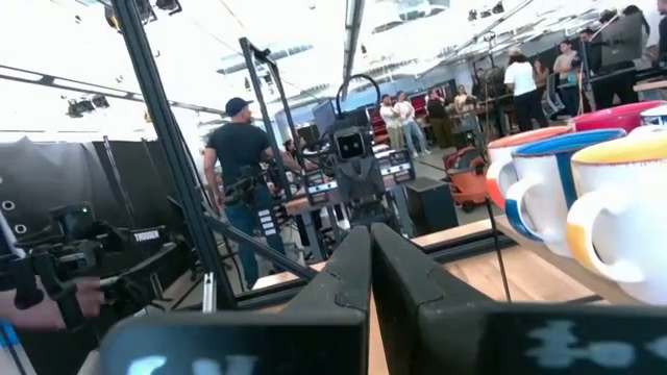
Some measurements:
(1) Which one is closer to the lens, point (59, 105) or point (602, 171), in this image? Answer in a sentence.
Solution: From the camera's viewpoint, the closer of point (59, 105) and point (602, 171) is point (602, 171).
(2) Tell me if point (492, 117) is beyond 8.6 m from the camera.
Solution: No
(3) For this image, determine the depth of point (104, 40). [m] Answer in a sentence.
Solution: Point (104, 40) is at a depth of 3.74 m.
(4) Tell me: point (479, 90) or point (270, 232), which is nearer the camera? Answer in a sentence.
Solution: When point (479, 90) and point (270, 232) are compared by distance to the camera, the closer is point (270, 232).
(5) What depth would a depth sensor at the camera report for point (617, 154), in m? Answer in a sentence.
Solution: Point (617, 154) has a depth from the camera of 0.22 m.
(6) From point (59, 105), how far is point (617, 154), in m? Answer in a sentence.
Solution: A string stretched from point (59, 105) to point (617, 154) would measure 4.39 m.
